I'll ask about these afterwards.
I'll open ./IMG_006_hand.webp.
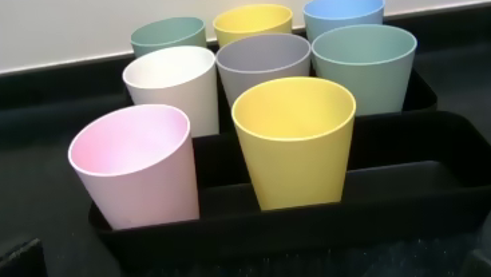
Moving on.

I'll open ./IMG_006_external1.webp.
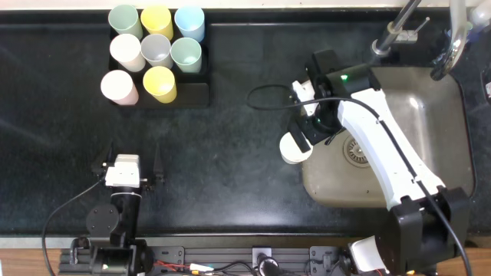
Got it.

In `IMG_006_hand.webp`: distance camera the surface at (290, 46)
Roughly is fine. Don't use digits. thirty-nine centimetres
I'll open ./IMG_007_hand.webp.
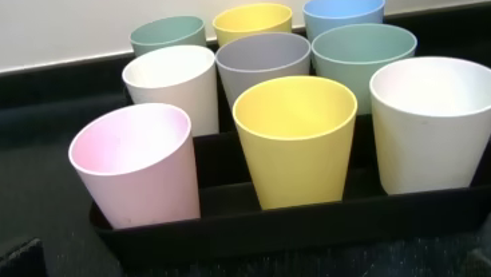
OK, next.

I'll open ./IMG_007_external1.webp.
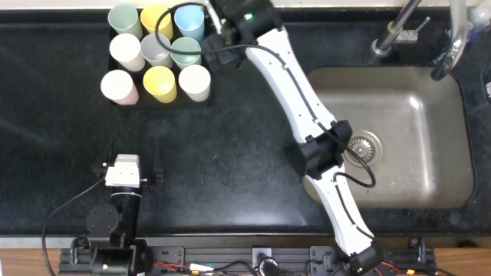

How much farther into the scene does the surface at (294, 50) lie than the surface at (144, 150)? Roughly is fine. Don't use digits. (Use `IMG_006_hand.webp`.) seven centimetres
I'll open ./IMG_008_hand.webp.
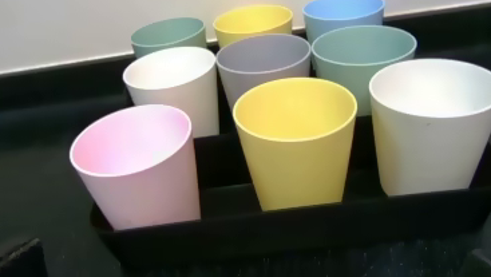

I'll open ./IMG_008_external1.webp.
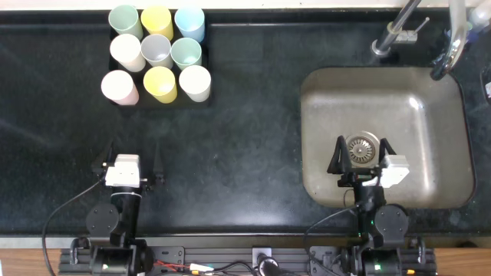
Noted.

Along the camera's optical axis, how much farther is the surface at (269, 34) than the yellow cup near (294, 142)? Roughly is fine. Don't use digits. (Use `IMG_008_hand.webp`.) fourteen centimetres
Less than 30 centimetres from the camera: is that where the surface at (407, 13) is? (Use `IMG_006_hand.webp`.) no
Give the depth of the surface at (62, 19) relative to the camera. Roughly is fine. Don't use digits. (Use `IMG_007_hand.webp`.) fifty-two centimetres
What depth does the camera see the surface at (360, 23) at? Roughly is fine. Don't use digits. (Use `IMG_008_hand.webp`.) forty centimetres
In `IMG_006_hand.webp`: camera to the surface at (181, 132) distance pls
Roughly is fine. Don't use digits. thirty centimetres
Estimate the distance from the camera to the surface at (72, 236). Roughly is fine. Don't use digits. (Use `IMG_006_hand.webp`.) thirty-five centimetres
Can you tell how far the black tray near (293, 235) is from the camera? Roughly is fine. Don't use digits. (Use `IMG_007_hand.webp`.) twenty-nine centimetres
